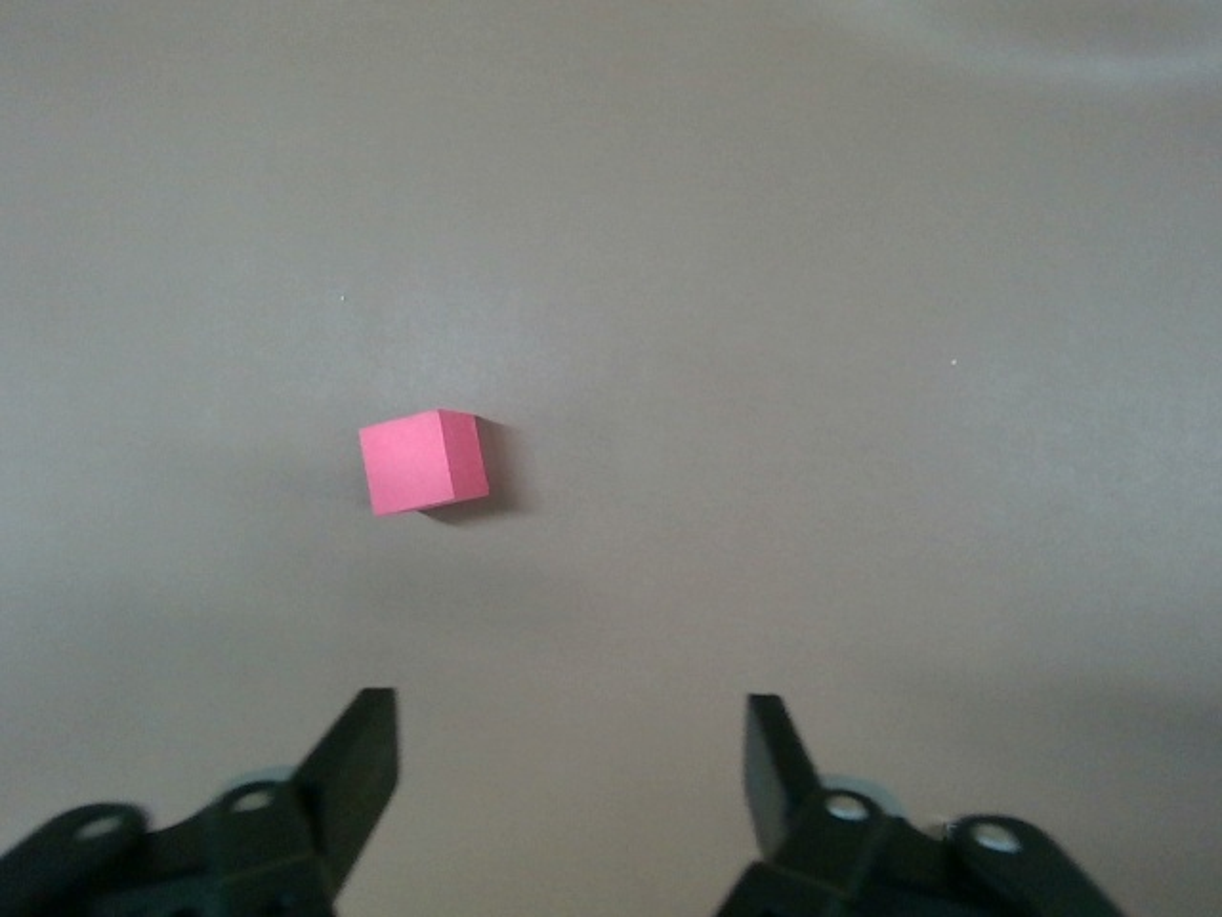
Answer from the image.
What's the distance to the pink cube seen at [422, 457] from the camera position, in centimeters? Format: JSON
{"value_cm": 47.7}
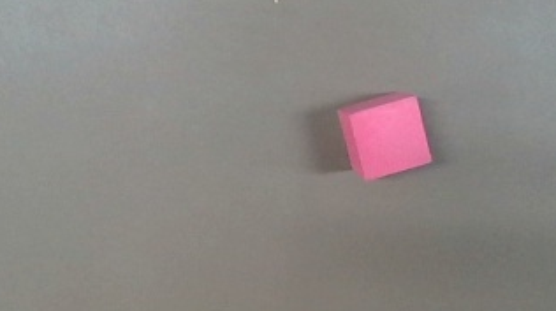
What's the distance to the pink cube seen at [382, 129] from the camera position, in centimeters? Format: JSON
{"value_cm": 57.5}
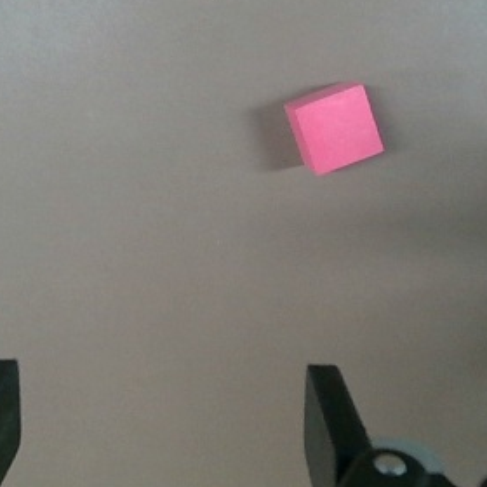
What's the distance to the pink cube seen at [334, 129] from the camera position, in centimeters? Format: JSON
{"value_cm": 55.3}
